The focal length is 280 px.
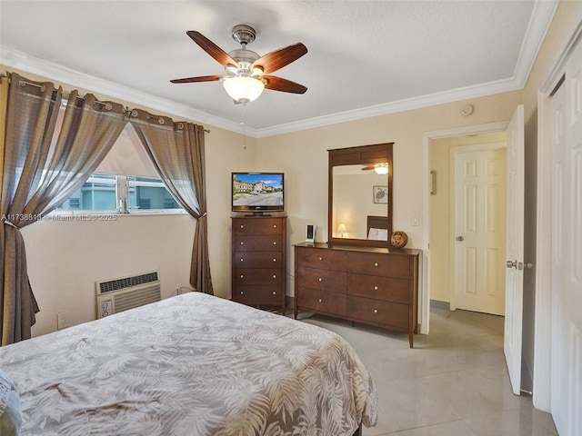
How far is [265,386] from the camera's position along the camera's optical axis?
43.1 inches

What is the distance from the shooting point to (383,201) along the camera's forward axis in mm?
3311

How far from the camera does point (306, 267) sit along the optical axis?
3.35 metres

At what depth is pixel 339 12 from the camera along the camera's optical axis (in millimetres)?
1684

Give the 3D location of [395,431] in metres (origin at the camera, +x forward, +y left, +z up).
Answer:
(1.73, -0.64, -1.31)

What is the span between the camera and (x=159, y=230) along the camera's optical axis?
123 inches

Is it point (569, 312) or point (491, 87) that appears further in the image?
point (491, 87)

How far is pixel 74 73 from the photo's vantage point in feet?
7.86

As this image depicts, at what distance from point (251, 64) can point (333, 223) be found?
229 cm

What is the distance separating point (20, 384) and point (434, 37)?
292 cm

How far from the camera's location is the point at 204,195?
137 inches

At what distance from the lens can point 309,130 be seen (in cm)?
383

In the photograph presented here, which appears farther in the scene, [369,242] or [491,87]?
[369,242]

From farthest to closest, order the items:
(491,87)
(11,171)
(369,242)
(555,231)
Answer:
(369,242)
(491,87)
(11,171)
(555,231)

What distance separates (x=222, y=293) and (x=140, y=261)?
1.24 metres

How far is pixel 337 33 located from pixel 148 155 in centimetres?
218

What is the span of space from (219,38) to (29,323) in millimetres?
2535

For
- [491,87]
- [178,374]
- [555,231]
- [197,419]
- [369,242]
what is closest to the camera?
[197,419]

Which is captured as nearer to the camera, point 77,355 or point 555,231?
point 77,355

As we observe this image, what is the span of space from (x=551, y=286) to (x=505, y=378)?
0.98m

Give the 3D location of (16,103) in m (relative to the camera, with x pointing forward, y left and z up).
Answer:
(2.09, 2.04, 0.86)

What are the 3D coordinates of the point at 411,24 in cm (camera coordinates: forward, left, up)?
(179, -77, 124)

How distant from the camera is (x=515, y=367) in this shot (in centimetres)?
204
